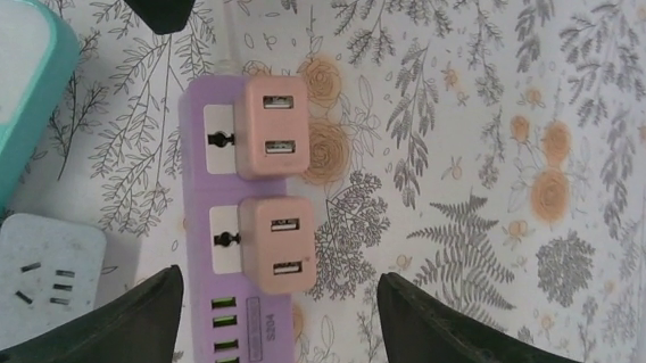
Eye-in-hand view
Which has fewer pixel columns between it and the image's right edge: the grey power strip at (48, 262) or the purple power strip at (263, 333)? the purple power strip
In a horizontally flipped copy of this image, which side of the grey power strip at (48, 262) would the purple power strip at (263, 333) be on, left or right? left
